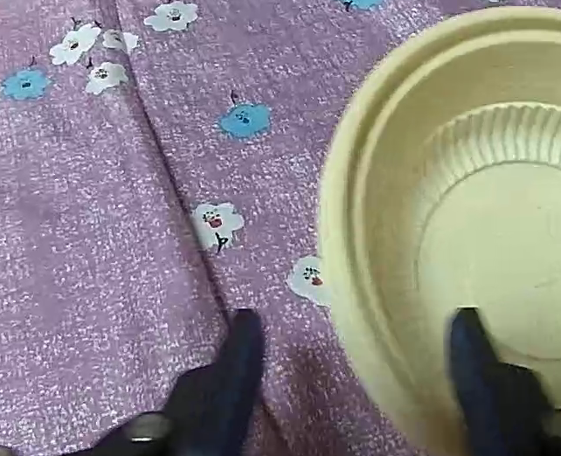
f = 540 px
what's the real distance the point at (x=487, y=71) to the point at (x=544, y=217)
Tell me briefly.
My estimate is 53 millimetres.
what's the real distance the point at (x=176, y=301) to the point at (x=10, y=269)
Tell me briefly.
My estimate is 64 millimetres.
what's the real distance the point at (x=252, y=69) to the point at (x=549, y=282)
Tell me briefly.
My estimate is 144 millimetres.
Could you check which is nearer to the camera, the point at (x=252, y=69) or the point at (x=544, y=217)? Tell me briefly.
The point at (x=544, y=217), I think.
